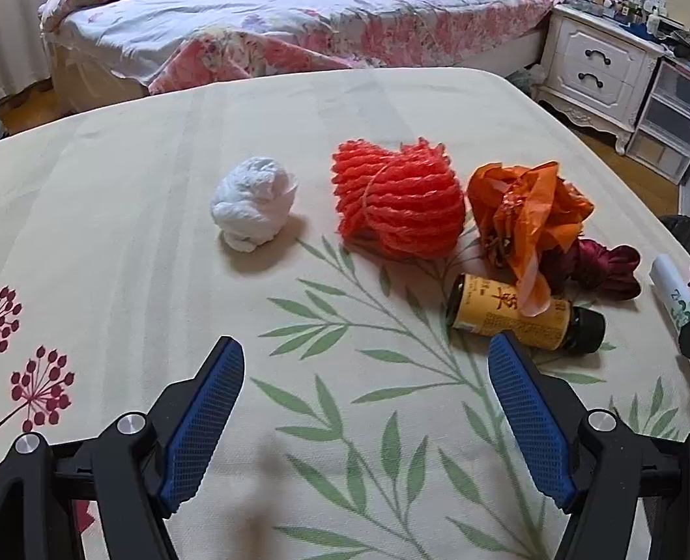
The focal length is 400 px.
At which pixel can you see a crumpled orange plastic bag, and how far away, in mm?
(530, 213), 129 mm

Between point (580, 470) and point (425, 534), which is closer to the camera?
point (580, 470)

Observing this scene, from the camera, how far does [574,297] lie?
7.13 inches

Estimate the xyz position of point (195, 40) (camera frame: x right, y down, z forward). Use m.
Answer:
(-0.196, -0.298, 0.416)

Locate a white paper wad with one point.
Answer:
(254, 203)

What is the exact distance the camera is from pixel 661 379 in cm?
14.6

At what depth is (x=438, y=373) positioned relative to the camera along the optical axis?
0.157 metres

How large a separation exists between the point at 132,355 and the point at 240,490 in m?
0.076

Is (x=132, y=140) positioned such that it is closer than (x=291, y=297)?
No

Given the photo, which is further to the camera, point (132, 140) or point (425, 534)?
point (132, 140)

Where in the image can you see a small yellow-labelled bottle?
(523, 314)

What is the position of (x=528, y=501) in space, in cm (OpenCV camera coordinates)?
(6.6, 8.4, 12.0)

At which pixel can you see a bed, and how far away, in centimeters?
[308, 4], 61.2 centimeters

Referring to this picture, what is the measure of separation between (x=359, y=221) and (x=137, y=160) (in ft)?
0.591

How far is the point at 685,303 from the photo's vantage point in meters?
0.149

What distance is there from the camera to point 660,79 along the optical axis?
3.799 feet

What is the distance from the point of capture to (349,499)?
0.410 feet

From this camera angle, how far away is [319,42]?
60.0cm

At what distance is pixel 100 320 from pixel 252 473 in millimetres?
105

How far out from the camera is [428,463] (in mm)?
133

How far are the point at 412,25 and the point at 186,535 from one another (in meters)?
0.935

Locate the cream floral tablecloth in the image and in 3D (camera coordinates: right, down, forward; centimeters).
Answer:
(100, 258), at (-13.6, -0.8, 19.2)

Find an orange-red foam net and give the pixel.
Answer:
(399, 200)
